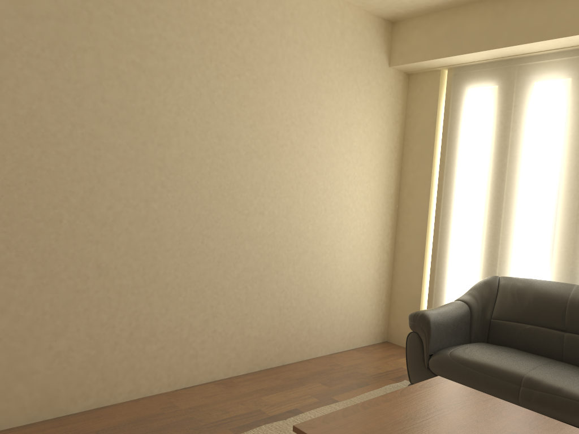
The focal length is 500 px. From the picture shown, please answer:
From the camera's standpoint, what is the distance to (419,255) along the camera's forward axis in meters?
4.66

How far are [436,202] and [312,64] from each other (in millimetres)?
1664

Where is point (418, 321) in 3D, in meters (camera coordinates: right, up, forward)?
(0.88, -0.72, 3.43)

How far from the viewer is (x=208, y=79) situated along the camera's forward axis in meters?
3.38

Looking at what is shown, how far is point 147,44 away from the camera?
122 inches

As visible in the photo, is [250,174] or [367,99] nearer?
[250,174]

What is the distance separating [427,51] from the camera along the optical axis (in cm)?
429

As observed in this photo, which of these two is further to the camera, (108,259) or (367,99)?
(367,99)

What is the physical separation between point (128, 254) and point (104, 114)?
86 centimetres

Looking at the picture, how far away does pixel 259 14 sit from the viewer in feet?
11.8

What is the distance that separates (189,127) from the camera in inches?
131

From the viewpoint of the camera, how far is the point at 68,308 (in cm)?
292

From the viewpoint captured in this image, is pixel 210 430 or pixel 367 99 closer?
pixel 210 430

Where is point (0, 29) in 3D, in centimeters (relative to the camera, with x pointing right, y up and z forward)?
(-148, 96, 257)

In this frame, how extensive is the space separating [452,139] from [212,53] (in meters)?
2.24

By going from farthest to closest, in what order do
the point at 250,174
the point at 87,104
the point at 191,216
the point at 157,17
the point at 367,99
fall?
the point at 367,99 > the point at 250,174 > the point at 191,216 > the point at 157,17 > the point at 87,104

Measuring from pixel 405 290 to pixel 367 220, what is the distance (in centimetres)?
80

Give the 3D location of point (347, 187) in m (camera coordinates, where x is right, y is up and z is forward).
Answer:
(0.51, 0.26, 4.37)

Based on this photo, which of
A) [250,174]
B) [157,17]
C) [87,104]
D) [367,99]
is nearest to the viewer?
[87,104]

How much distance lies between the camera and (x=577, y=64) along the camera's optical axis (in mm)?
3652

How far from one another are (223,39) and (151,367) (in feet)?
7.39

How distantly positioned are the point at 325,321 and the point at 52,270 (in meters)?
2.31

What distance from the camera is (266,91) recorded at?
371 centimetres
